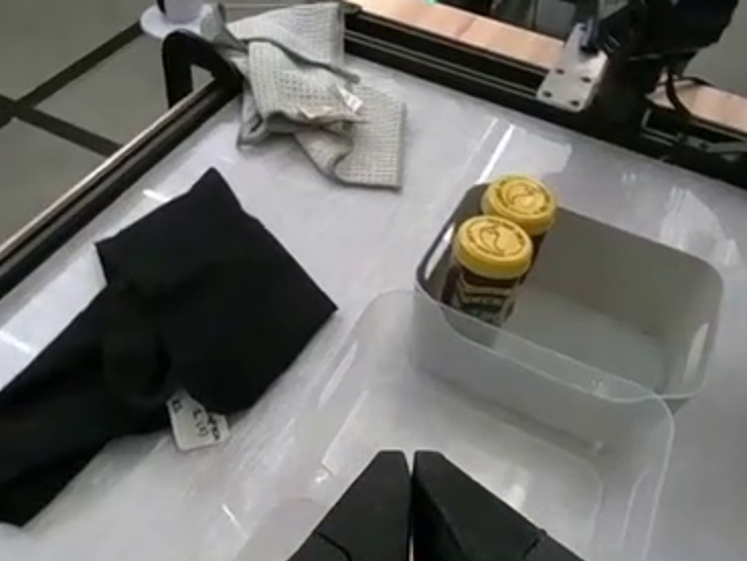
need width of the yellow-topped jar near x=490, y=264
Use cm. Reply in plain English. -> The yellow-topped jar near x=490, y=264 is approximately 4.8 cm in width.
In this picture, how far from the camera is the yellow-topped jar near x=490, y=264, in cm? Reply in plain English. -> In camera coordinates, the yellow-topped jar near x=490, y=264 has a depth of 40.5 cm.
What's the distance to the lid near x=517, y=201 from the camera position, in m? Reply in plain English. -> The lid near x=517, y=201 has a depth from the camera of 0.440 m.
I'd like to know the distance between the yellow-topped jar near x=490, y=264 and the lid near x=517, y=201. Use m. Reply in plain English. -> Between the yellow-topped jar near x=490, y=264 and the lid near x=517, y=201, the distance is 0.064 m.
